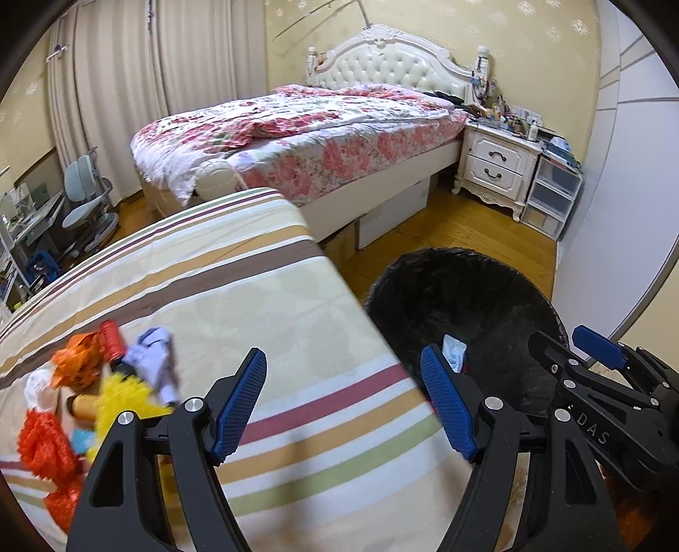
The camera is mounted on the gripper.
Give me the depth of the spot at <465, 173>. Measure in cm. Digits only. 154.2
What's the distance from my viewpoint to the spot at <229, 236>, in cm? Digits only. 26.5
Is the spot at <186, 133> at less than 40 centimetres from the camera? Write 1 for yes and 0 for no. 0
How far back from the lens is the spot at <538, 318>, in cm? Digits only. 28.7
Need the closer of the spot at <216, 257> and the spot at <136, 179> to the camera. spot at <216, 257>
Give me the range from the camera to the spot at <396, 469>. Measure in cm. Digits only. 11.6
